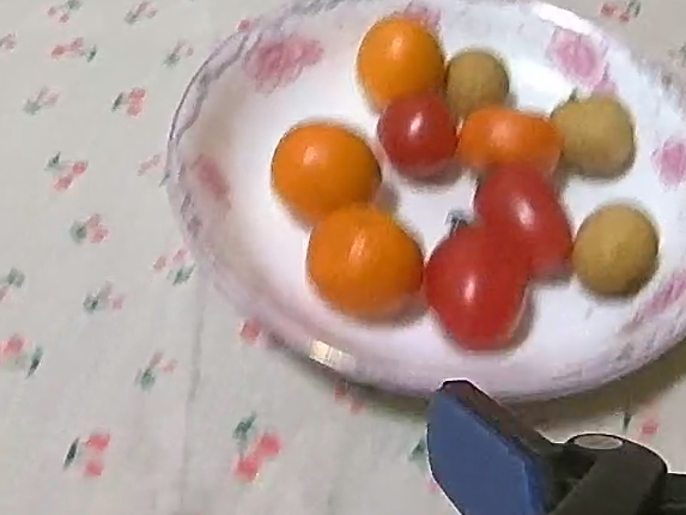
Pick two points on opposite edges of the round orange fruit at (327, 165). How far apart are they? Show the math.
Physical size ≈ 3.3 cm
Edge pixels: (273, 186), (372, 149)
Size in pixels = √((372 − 273)² + (186 − 149)²) = 106 px
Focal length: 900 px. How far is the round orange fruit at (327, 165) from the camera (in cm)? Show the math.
Depth = focal length × physical size / size in pixels = 900 × 3.3 / 106 = 28.0 cm
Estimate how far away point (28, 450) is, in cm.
24.4
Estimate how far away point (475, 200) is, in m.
0.273
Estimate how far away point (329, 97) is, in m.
0.328
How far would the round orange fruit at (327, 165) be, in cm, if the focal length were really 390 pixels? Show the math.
Depth = focal length × physical size / size in pixels = 390 × 3.3 / 106 = 12.1 cm
